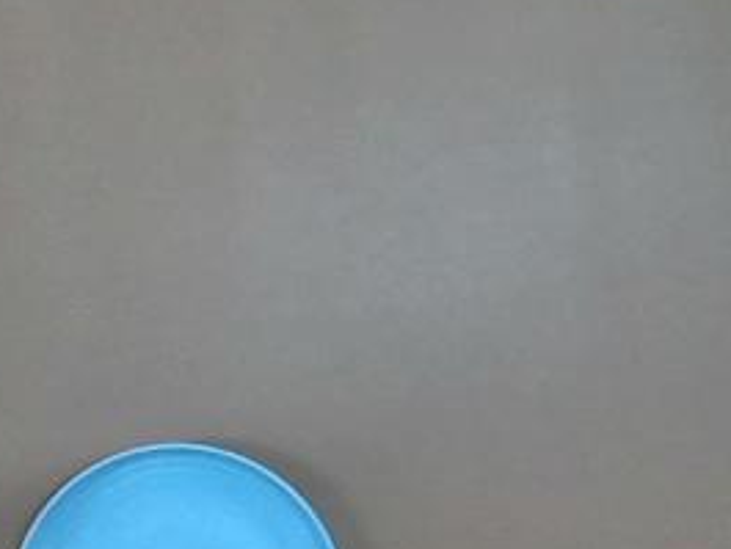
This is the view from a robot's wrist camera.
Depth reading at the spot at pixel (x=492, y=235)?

0.66 m

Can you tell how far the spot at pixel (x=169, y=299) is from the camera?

0.64 m

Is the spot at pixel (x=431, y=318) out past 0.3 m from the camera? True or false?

True

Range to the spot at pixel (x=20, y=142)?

0.63 m

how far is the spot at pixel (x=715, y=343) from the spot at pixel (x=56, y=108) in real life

0.42 m

